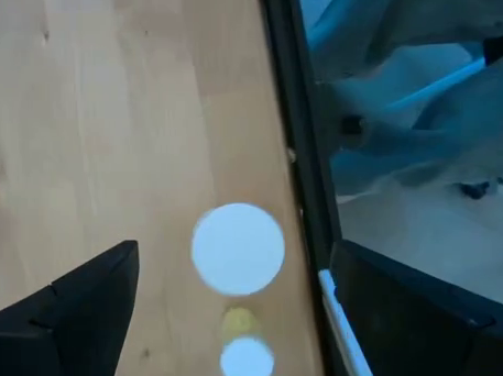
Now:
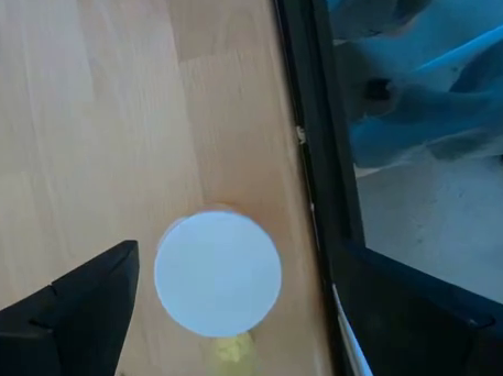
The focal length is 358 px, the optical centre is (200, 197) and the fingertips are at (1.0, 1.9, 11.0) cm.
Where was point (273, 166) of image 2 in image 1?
[271, 179]
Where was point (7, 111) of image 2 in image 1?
[59, 132]
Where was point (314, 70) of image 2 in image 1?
[301, 105]
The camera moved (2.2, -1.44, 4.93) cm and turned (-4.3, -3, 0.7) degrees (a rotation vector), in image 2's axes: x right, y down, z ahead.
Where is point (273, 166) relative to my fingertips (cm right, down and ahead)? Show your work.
Match in image 1: (271, 179)
Lens distortion: small
Without the rotation = (271, 179) rotated by (4.3, 3, -0.7) degrees = (291, 151)
Shift in x = 291 - 273 = 18 px
Pixels from centre = 291 - 200 = 91 px
Depth = (focal length * move right - pixels from centre * move ahead) / shift = (358 * 2.2 - 91 * 4.93) / 18 = (787.6 - 448.63) / 18 = 338.97 / 18 = 18.8 cm
Right of the camera = (x - centre x) * depth / focal length = (273 - 200) * 18.8 / 358 = 3.8 cm
Down from the camera = (y - centre y) * depth / focal length = (166 - 197) * 18.8 / 358 = -1.6 cm
Offset = (right, down, depth) - fingertips = (3.8, -1.6, 18.8) - (1.0, 1.9, 11.0) = (2.8, -3.5, 7.8) cm
Is that point where the fingertips would close? no
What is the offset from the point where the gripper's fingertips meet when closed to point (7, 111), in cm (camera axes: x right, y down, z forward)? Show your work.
Match in image 1: (59, 132)
Lens distortion: small
Without the rotation = (59, 132) rotated by (4.3, 3, -0.7) degrees = (77, 107)
Shift in x = 77 - 7 = 70 px
Pixels from centre = 77 - 200 = -123 px
Depth = (focal length * move right - pixels from centre * move ahead) / shift = (358 * 2.2 - (-123) * 4.93) / 70 = (787.6 - (-606.39)) / 70 = 1393.99 / 70 = 19.9 cm
Right of the camera = (x - centre x) * depth / focal length = (7 - 200) * 19.9 / 358 = -10.7 cm
Down from the camera = (y - centre y) * depth / focal length = (111 - 197) * 19.9 / 358 = -4.8 cm
Offset = (right, down, depth) - fingertips = (-10.7, -4.8, 19.9) - (1.0, 1.9, 11.0) = (-11.7, -6.7, 8.9) cm
Is that point where the fingertips would close? no
